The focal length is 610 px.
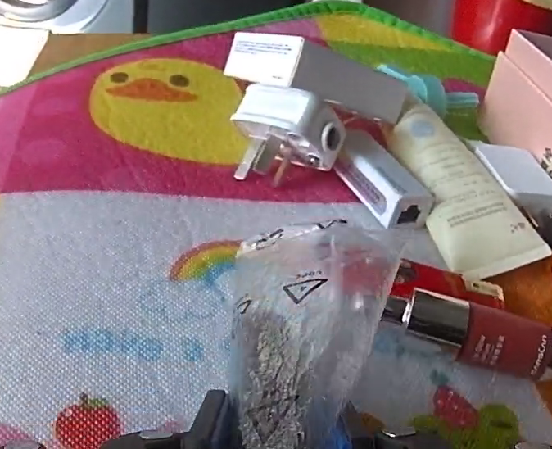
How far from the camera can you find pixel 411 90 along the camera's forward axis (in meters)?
0.32

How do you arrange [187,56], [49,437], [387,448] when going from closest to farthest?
[387,448]
[49,437]
[187,56]

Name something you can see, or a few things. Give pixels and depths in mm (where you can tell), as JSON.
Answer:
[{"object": "white plug", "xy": [291, 129], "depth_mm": 252}, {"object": "clear plastic bag", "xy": [303, 325]}, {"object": "cream tube", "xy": [467, 202], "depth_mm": 263}, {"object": "dark red bottle", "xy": [483, 329], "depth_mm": 195}, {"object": "small white box", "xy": [516, 178], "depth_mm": 280}]

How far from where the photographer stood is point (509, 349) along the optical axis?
0.635ft

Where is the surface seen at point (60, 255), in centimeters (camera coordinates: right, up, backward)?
(-7.9, -1.1, -21.5)

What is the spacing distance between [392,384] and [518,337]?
4.6 cm

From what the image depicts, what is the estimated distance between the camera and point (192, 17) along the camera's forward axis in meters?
1.29

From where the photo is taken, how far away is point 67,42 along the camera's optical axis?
413 mm

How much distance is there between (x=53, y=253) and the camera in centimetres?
21.5

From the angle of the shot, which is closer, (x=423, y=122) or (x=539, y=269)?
(x=539, y=269)

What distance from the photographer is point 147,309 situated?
201mm

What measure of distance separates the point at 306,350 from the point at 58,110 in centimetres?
22.6

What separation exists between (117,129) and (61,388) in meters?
0.16

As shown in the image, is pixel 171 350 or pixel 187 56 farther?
pixel 187 56

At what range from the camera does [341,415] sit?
0.12m

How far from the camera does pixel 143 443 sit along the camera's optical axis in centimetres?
9.6

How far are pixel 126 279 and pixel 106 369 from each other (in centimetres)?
4.1

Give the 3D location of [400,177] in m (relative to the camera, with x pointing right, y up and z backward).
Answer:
(0.055, 0.021, -0.267)
